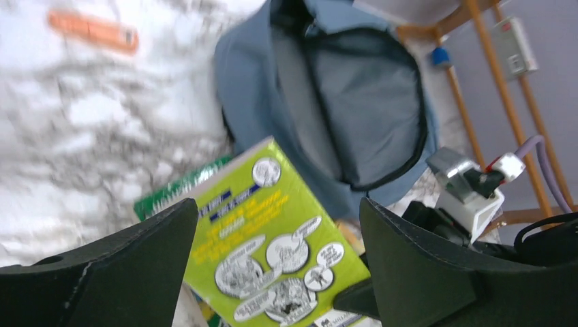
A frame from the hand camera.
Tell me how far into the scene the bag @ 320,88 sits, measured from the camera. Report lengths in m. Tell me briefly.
Around 0.465 m.

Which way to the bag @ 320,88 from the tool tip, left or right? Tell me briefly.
Should be right.

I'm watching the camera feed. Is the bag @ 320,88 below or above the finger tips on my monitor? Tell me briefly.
In the frame, the bag @ 320,88 is above the finger tips.

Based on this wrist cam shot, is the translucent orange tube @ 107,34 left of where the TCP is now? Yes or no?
Yes

